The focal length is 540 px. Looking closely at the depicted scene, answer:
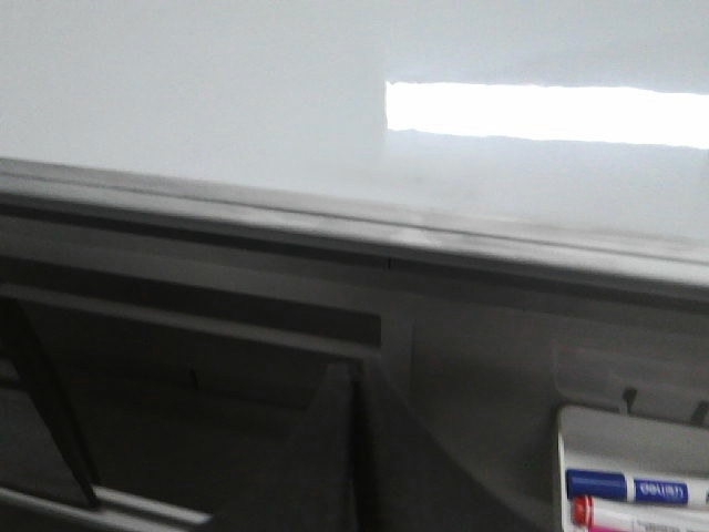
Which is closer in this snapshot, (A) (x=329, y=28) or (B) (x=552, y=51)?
(B) (x=552, y=51)

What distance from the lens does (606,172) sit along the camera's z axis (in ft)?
0.767

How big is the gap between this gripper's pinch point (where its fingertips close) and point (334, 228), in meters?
0.134

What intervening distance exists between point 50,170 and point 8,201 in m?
0.029

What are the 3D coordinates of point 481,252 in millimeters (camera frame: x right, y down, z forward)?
(52, -1, 231)

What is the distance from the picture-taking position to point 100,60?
291 millimetres

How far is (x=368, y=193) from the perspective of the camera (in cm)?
25.0

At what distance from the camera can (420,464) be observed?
0.075 m

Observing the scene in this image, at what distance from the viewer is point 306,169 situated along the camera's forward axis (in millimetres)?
258

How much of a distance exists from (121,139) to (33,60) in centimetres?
7.6

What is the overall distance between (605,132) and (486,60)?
6.3cm

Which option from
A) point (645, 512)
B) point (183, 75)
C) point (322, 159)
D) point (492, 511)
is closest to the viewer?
point (492, 511)

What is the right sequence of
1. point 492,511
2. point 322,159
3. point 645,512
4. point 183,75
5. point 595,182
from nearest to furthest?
point 492,511 < point 595,182 < point 322,159 < point 183,75 < point 645,512

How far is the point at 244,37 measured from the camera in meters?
0.279

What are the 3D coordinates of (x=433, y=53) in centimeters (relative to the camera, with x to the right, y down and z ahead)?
(3.6, -9.5, 25.9)

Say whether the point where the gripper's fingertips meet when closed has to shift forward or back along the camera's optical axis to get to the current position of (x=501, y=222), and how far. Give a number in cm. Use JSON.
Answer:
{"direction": "forward", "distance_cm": 12.1}

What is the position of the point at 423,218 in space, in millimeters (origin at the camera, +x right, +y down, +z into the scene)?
(29, -16, 243)

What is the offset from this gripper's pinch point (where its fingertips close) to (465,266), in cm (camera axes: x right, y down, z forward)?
(4.6, -2.6, 12.2)

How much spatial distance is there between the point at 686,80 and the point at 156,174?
0.809 feet

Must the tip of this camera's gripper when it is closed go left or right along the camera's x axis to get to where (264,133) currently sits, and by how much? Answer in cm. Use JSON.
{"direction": "left", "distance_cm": 4.7}

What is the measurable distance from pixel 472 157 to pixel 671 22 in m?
0.105

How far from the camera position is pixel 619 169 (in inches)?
9.18

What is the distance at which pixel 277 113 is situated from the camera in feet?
0.875

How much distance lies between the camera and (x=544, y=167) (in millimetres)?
239

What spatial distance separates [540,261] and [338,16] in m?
0.155

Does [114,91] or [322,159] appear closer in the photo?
[322,159]
